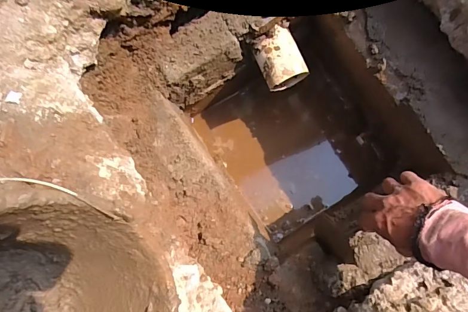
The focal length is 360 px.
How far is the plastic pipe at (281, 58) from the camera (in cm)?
73.5
